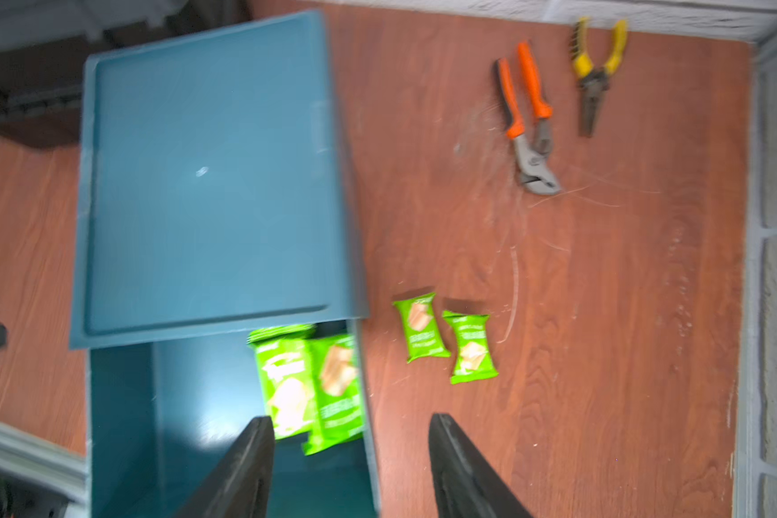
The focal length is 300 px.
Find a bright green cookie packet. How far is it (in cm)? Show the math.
Position in the image: (473, 367)
Opposite edges: (466, 315), (474, 380)
Size in the image = sqrt((474 - 466)**2 + (380 - 315)**2) = 65 px
Actual size ~ 7.4 cm
Distance = focal length * actual size / size in the image = 300 * 7.4 / 65 = 34.2 cm
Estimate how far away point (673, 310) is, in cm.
36.2
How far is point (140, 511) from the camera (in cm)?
21.9
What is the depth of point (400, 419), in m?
0.372
